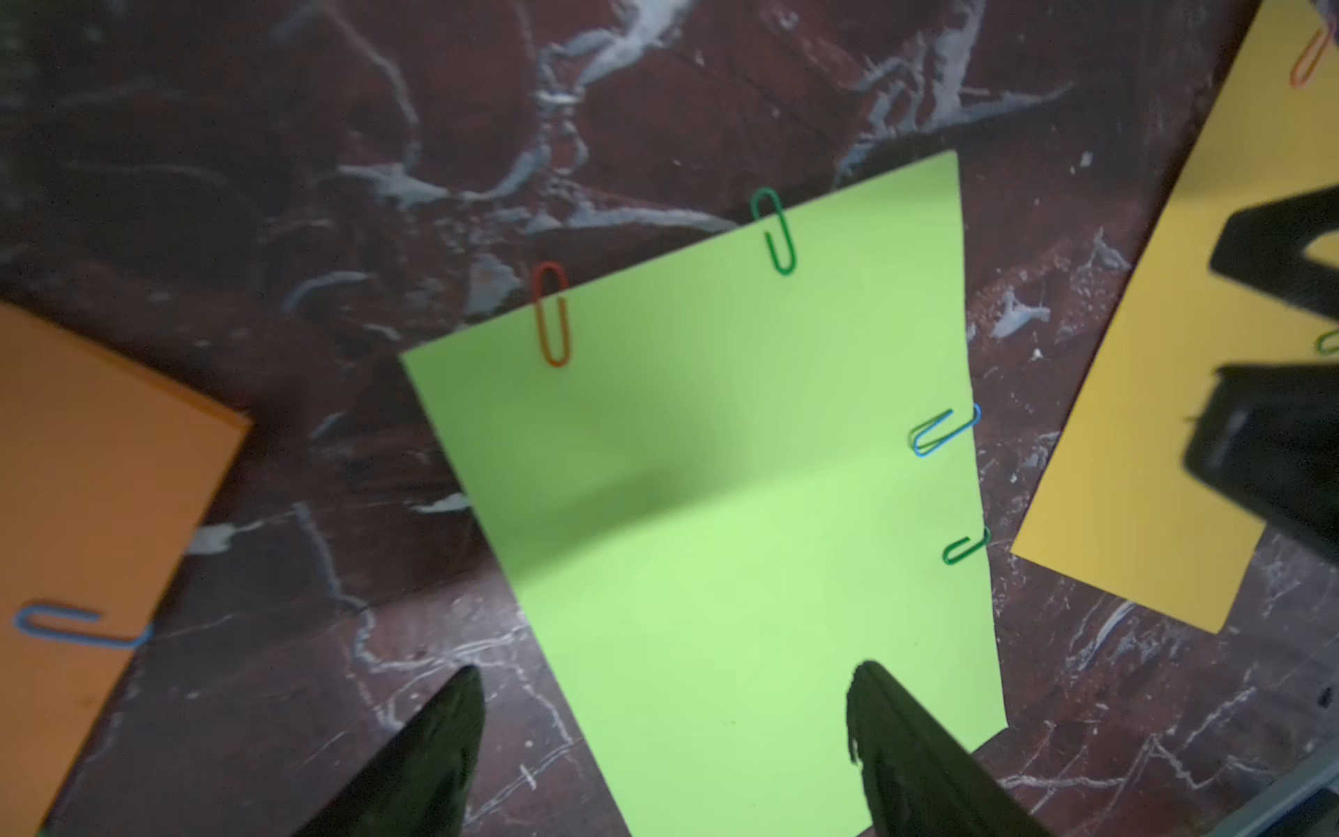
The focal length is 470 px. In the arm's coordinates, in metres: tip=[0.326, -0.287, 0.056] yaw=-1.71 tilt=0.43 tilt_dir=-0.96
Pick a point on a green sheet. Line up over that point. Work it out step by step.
Green sheet: pixel (718, 518)
Where the gripper would land: (624, 583)
Gap right in the image: about 0.028 m
Gap up in the image: about 0.015 m
Image right, in the arm's axes = (cos(yaw), sin(yaw)) = (cos(-1.71), sin(-1.71)) = (-0.139, -0.990)
Image up, in the arm's axes = (-sin(yaw), cos(yaw)) = (0.990, -0.139)
Move = gap right * image right + gap up * image up = 0.028 * (-0.139, -0.990) + 0.015 * (0.990, -0.139) = (0.011, -0.030) m
Target = tip + move = (0.326, -0.287) + (0.011, -0.030) = (0.337, -0.317) m
Length of the move = sqrt(0.011^2 + (-0.030)^2) = 0.032 m
Lined up already (within 0.02 m)? 0.032 >= 0.02, so no
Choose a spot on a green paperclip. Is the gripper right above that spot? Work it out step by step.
Green paperclip: pixel (764, 193)
Where the gripper would land: (624, 583)
Gap right in the image: about 0.039 m
Gap up in the image: about 0.098 m
Image right, in the arm's axes = (cos(yaw), sin(yaw)) = (cos(-1.71), sin(-1.71)) = (-0.139, -0.990)
Image up, in the arm's axes = (-sin(yaw), cos(yaw)) = (0.990, -0.139)
Move = gap right * image right + gap up * image up = 0.039 * (-0.139, -0.990) + 0.098 * (0.990, -0.139) = (0.092, -0.052) m
Target = tip + move = (0.326, -0.287) + (0.092, -0.052) = (0.418, -0.339) m
Length of the move = sqrt(0.092^2 + (-0.052)^2) = 0.106 m
Lined up (within 0.02 m)? 0.106 >= 0.02, so no
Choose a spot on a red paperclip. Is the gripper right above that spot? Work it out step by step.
Red paperclip: pixel (546, 266)
Where the gripper would land: (624, 583)
Gap right in the image: about -0.017 m
Gap up in the image: about 0.079 m
Image right, in the arm's axes = (cos(yaw), sin(yaw)) = (cos(-1.71), sin(-1.71)) = (-0.139, -0.990)
Image up, in the arm's axes = (-sin(yaw), cos(yaw)) = (0.990, -0.139)
Move = gap right * image right + gap up * image up = -0.017 * (-0.139, -0.990) + 0.079 * (0.990, -0.139) = (0.081, 0.006) m
Target = tip + move = (0.326, -0.287) + (0.081, 0.006) = (0.407, -0.281) m
Length of the move = sqrt(0.081^2 + 0.006^2) = 0.081 m
Lined up (within 0.02 m)? 0.081 >= 0.02, so no
